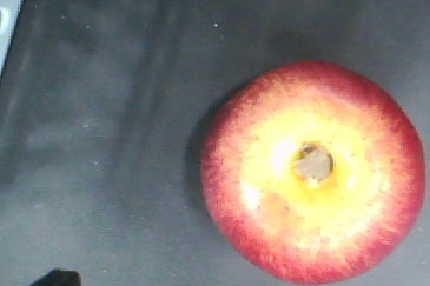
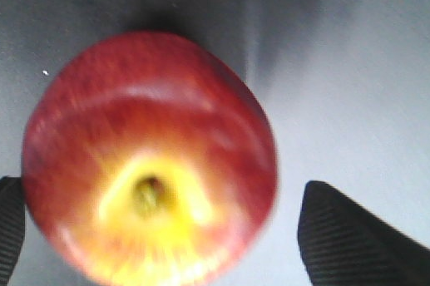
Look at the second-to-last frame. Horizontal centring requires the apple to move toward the left.
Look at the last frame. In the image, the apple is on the left.
